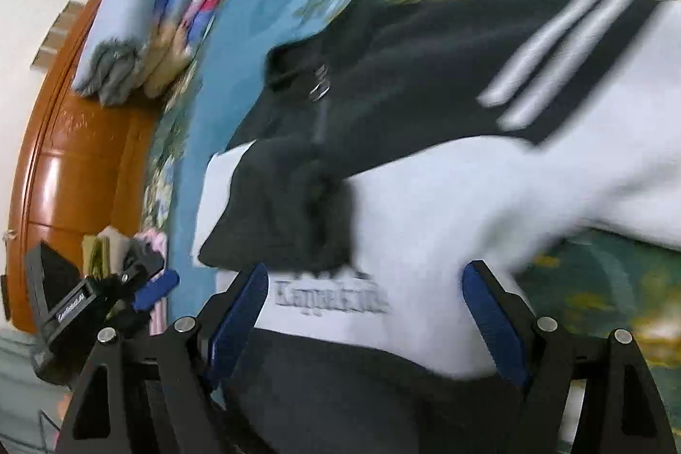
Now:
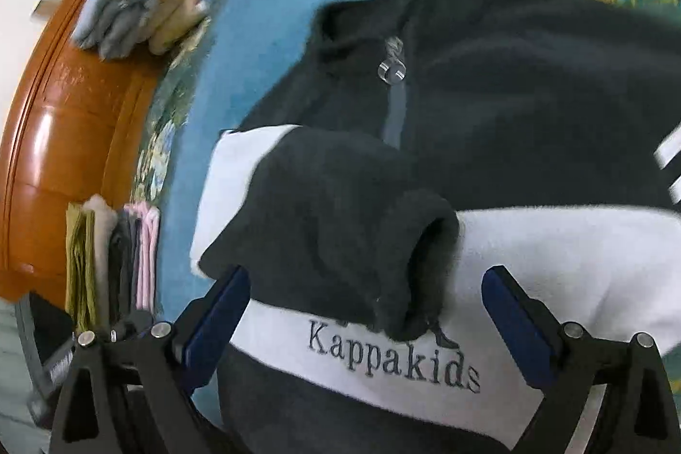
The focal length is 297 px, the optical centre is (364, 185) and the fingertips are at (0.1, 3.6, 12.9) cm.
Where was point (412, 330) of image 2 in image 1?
[341, 272]
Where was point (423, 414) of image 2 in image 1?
[357, 341]
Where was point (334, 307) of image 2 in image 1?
[291, 266]
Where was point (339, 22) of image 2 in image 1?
[286, 59]
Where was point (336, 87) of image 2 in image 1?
[287, 108]
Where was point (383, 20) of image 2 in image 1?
[312, 54]
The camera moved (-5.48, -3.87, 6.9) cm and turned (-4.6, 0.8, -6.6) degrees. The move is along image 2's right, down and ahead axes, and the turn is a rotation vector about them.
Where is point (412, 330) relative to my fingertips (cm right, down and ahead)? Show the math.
Match in image 1: (341, 272)
Lens distortion: too large to triangulate
Depth by eye: about 13.9 cm
Right of the camera: about 2.5 cm
Down from the camera: about 7.5 cm
From the fingertips = (right, down, depth) - fingertips = (2.5, 7.5, 13.9) - (0.1, 3.6, 12.9) = (2.4, 3.9, 1.0) cm
Would closing now pinch that exact spot? no
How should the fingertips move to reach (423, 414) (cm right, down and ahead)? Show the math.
Match in image 1: (357, 341)
Lens distortion: too large to triangulate
Depth by eye: about 13.4 cm
Right of the camera: about 3.5 cm
Down from the camera: about 13.5 cm
From the fingertips = (right, down, depth) - fingertips = (3.5, 13.5, 13.4) - (0.1, 3.6, 12.9) = (3.4, 9.9, 0.5) cm
Would closing now pinch that exact spot? no
